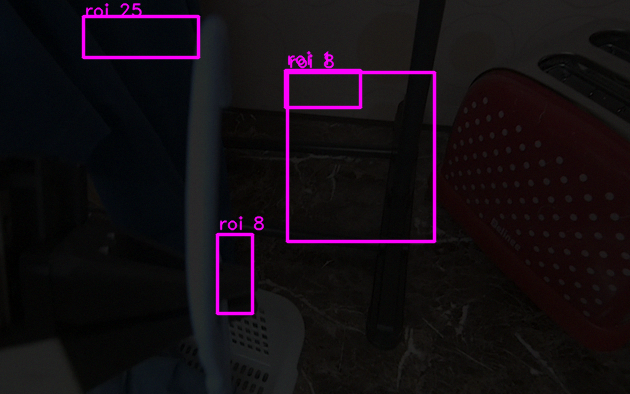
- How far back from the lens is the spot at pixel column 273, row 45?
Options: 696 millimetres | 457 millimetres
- 696 millimetres
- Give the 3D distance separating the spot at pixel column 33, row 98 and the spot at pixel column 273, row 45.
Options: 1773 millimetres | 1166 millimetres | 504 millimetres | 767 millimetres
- 504 millimetres
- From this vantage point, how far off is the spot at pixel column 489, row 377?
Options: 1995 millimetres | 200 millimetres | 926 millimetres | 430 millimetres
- 430 millimetres
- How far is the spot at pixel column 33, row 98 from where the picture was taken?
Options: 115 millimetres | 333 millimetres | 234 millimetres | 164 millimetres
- 234 millimetres
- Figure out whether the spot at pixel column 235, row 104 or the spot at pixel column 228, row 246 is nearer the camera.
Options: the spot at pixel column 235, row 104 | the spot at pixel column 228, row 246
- the spot at pixel column 228, row 246
